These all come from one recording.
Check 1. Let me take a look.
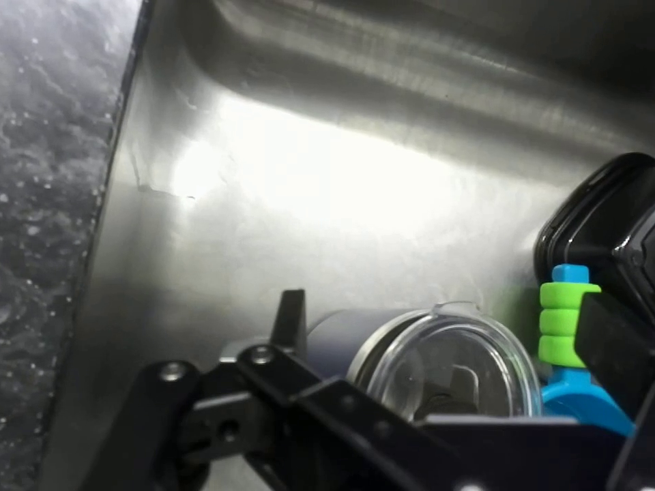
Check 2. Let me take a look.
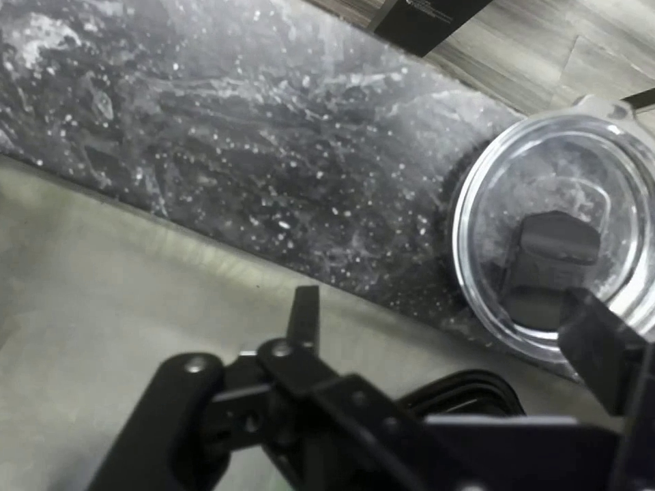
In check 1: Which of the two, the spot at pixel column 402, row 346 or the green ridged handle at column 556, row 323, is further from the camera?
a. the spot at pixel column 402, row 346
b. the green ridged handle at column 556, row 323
b.
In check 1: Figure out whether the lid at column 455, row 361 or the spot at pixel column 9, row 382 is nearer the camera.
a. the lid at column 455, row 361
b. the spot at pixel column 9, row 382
b.
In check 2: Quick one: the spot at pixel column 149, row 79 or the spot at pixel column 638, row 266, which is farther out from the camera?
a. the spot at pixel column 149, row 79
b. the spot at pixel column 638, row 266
b.
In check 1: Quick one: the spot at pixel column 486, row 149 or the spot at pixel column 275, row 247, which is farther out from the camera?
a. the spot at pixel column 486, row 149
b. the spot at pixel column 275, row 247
a.
